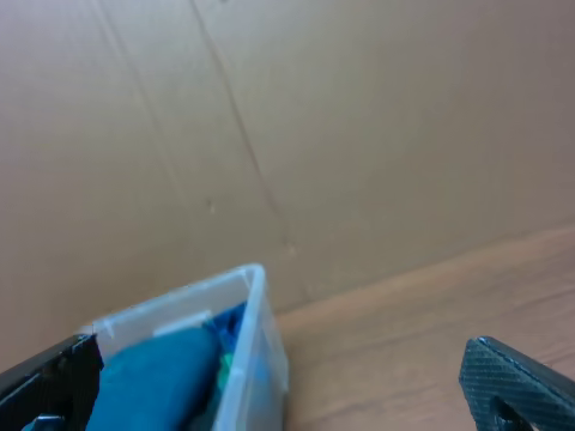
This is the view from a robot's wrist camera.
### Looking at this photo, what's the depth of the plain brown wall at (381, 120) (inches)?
Somewhere near 23.2 inches.

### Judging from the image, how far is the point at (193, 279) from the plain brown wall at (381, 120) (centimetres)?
Just about 41.1 centimetres.

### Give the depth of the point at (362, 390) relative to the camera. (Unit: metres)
About 0.418 metres.

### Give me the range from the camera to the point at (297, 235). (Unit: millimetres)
About 645 millimetres from the camera.

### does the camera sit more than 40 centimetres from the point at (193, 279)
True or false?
True

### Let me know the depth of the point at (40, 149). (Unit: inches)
Close to 25.6 inches.

